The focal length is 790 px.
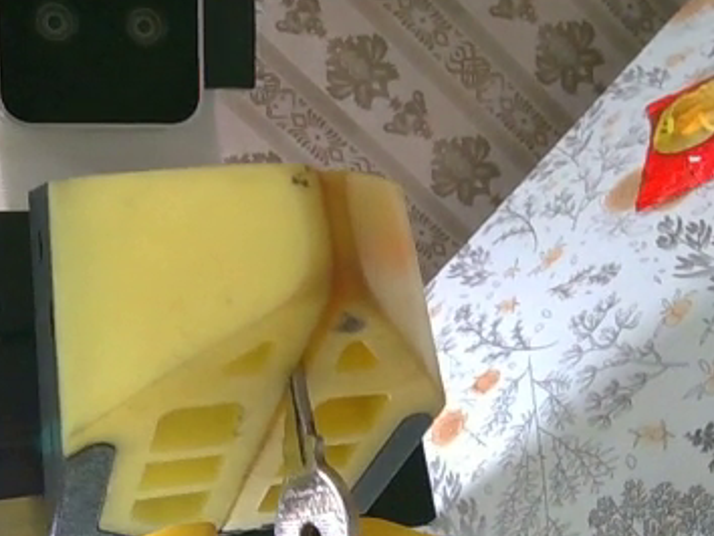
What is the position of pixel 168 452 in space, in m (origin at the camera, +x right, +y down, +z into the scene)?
(-0.023, 0.022, 0.093)

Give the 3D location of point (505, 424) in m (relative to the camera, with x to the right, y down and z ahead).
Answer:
(0.086, 0.093, 0.480)

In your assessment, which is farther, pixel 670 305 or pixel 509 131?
pixel 509 131

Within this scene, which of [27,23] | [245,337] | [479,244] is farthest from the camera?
[479,244]

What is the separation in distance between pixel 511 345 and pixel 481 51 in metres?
0.323

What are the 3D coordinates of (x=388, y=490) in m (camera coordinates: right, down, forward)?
(0.006, 0.042, 0.149)

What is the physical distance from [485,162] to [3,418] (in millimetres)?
665

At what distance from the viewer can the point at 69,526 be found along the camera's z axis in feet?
0.330

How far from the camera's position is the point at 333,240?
80 millimetres

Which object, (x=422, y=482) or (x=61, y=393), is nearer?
(x=61, y=393)

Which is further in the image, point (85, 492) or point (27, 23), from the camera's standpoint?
point (27, 23)

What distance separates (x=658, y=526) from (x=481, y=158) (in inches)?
18.11

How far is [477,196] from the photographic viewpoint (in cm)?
76.7

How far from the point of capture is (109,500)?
0.320 ft

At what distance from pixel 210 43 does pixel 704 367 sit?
12.41 inches

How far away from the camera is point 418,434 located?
11.1 centimetres

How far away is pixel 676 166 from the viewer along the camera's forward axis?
1.654 feet

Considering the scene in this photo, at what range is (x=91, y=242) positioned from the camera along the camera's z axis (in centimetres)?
9.0

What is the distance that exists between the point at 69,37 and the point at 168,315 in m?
0.091

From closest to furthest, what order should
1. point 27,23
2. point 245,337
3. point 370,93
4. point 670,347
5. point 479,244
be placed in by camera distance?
point 245,337
point 27,23
point 670,347
point 479,244
point 370,93

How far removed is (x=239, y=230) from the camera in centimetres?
8.3

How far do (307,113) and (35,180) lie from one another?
571 millimetres

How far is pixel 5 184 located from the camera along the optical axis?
157 mm
